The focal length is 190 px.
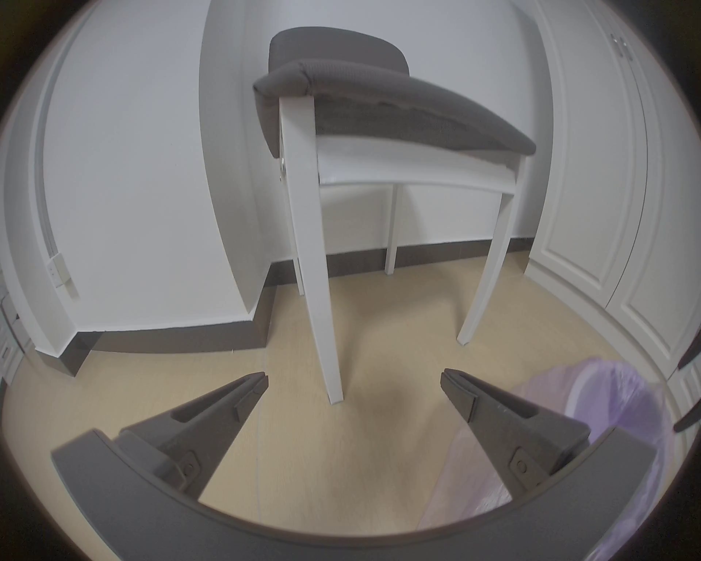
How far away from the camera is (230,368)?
37.2 cm

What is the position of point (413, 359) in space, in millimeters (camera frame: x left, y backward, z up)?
(-142, -392, -174)

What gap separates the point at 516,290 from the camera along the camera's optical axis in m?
0.588

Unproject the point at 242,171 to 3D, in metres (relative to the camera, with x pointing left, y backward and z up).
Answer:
(0.271, -0.399, 0.280)

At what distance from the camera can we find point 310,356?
41.1cm

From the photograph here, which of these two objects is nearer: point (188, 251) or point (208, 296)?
point (188, 251)

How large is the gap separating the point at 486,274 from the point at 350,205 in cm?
44.3

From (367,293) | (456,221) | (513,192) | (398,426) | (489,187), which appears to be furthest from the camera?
(456,221)

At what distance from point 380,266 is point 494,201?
635mm

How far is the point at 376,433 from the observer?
0.267 m

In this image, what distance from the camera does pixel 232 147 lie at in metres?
0.320

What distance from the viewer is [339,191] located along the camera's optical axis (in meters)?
0.561

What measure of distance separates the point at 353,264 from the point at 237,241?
41.6 cm

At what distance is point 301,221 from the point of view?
148 millimetres

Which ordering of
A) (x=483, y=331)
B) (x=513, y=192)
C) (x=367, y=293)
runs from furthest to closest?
(x=367, y=293)
(x=483, y=331)
(x=513, y=192)

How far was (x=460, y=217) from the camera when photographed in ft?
2.305

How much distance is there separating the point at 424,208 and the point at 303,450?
77.1 centimetres

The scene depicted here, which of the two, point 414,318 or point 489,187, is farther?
point 414,318

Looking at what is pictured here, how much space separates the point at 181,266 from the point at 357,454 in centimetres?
46.2

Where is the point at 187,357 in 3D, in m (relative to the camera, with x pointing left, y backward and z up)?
(0.428, -0.381, -0.198)

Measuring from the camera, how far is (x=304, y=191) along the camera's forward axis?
0.450 feet

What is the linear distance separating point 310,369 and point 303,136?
401 millimetres

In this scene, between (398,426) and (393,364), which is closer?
(398,426)
